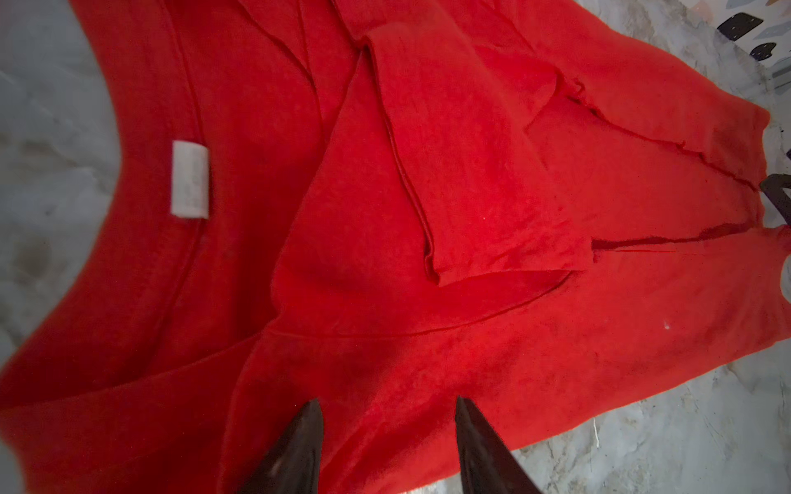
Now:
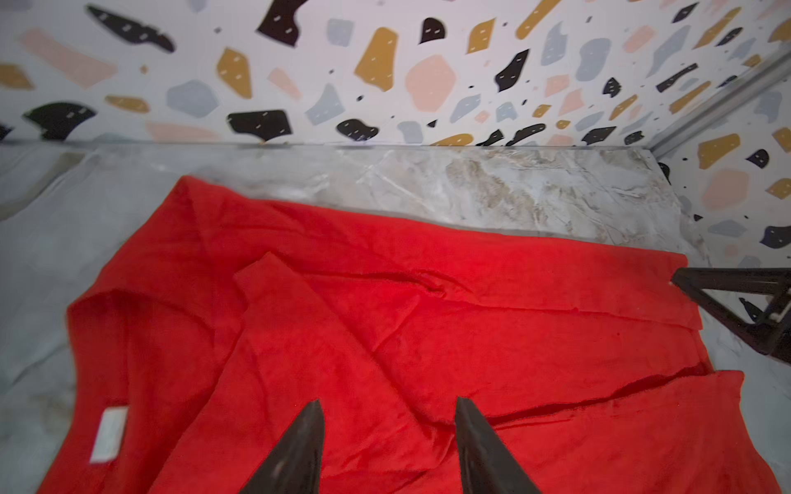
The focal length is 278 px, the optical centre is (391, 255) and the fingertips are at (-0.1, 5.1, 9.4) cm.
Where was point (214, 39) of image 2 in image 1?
out of view
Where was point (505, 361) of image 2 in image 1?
[620, 186]
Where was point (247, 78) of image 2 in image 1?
out of view
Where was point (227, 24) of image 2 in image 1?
out of view
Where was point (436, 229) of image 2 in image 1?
[583, 16]
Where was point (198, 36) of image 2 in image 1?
out of view
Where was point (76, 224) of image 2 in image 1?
out of view
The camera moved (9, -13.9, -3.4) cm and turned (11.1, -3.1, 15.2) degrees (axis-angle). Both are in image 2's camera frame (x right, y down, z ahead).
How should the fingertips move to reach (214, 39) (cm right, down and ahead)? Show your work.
Same point in image 1: out of view, so can't triangulate
Depth ≈ 20.6 cm
Right of the camera ≈ -13.2 cm
Down from the camera ≈ -15.0 cm
Offset = (right, down, depth) - fingertips = (-13.2, -15.0, 20.6) - (-0.1, 5.1, 9.4) = (-13.1, -20.1, 11.2) cm
Between the fingers? no
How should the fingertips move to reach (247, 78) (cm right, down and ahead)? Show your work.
Same point in image 1: out of view, so can't triangulate
Depth ≈ 23.7 cm
Right of the camera ≈ -12.3 cm
Down from the camera ≈ -14.2 cm
Offset = (right, down, depth) - fingertips = (-12.3, -14.2, 23.7) - (-0.1, 5.1, 9.4) = (-12.2, -19.3, 14.3) cm
Between the fingers? no
